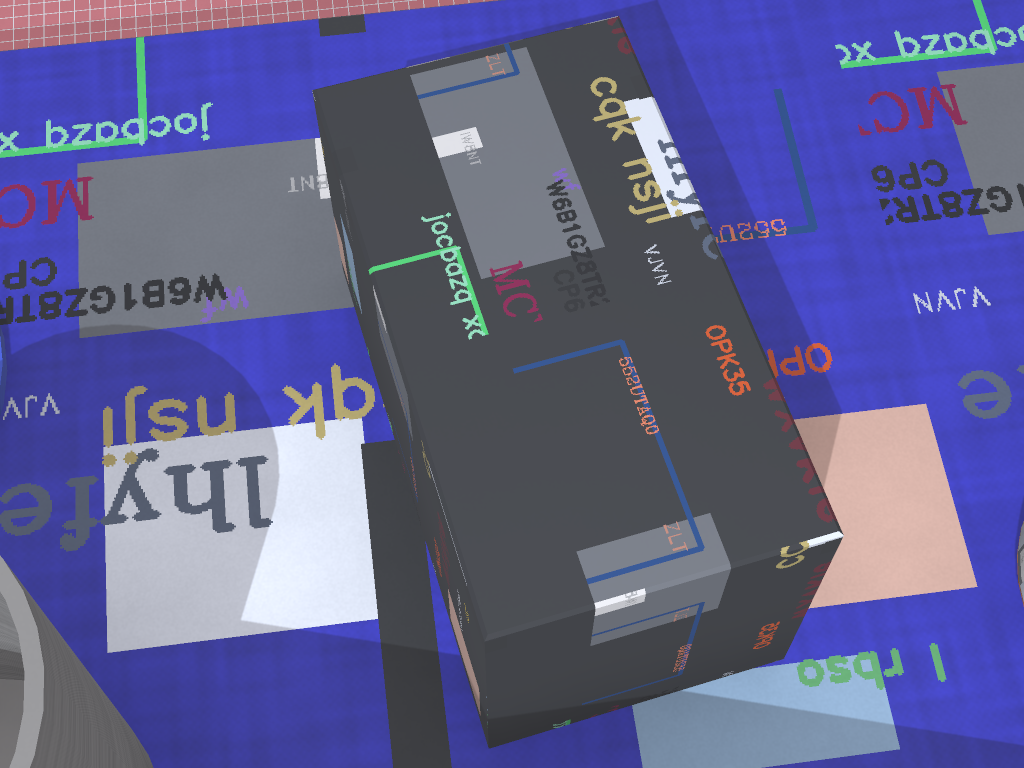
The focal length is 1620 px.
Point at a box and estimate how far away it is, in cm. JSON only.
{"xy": [569, 380], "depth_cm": 30.4}
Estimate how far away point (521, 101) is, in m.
0.333
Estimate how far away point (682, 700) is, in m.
0.350
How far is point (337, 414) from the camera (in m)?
0.381
